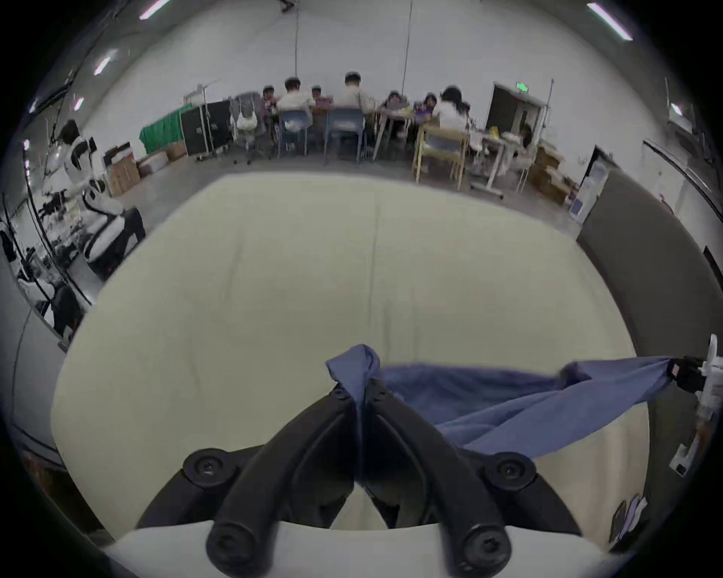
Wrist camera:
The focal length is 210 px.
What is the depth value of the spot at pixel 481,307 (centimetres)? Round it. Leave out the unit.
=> 41
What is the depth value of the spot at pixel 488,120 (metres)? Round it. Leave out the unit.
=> 3.57
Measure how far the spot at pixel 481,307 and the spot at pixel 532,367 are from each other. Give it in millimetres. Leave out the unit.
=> 170
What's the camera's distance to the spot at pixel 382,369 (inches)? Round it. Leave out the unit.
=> 12
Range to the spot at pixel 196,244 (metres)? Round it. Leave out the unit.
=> 0.50
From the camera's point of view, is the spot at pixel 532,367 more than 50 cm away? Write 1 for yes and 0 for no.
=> 0
